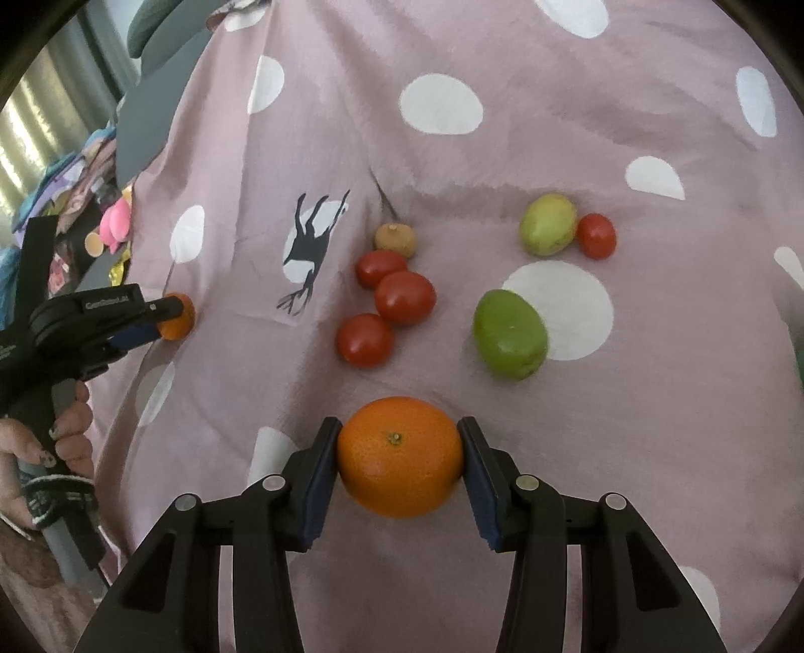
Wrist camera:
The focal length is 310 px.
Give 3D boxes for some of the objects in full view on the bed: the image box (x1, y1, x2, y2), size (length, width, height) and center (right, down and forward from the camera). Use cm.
green oval fruit: [473, 289, 548, 380]; [3.8, 2.9, 2.7]; [4.8, 0.7, 13.6] cm
red tomato: [336, 314, 394, 368]; [2.6, 2.5, 2.1]; [-1.7, 1.0, 15.8] cm
red tomato: [375, 271, 437, 325]; [3.0, 2.3, 2.5]; [0.3, -1.2, 16.5] cm

